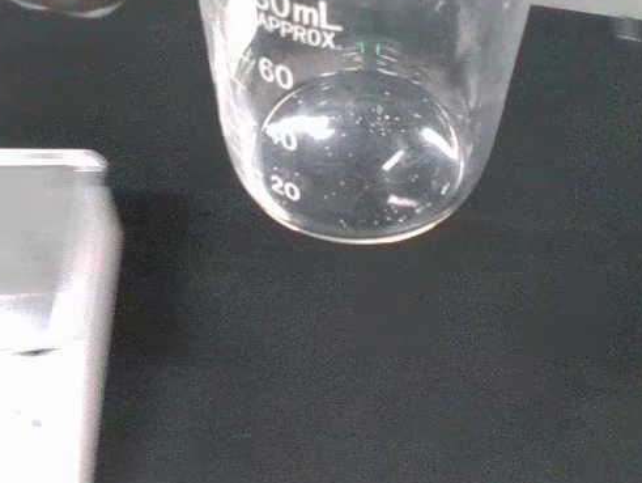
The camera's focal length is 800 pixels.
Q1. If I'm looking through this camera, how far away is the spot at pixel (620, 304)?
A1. Approx. 571 mm.

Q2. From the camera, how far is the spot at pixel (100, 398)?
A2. Approx. 507 mm.

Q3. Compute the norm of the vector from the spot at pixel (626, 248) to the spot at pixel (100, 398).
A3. Approx. 399 mm.

